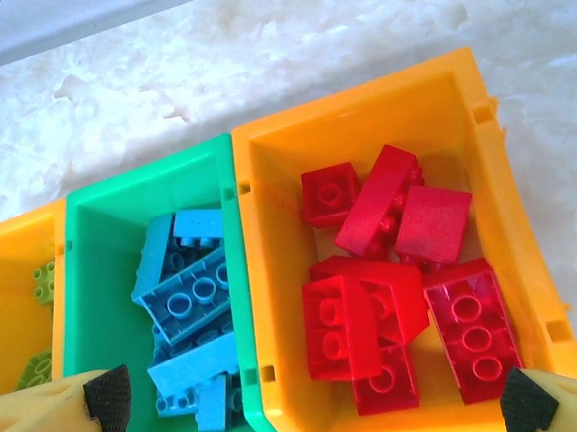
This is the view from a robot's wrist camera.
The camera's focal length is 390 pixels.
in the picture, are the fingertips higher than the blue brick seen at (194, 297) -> no
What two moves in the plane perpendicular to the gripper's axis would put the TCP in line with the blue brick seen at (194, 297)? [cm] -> 6.9 to the left / 5.6 down
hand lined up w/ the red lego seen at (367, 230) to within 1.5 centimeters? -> no
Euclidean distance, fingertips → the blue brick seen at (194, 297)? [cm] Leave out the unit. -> 15.2
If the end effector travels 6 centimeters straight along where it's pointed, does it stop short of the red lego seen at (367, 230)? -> yes
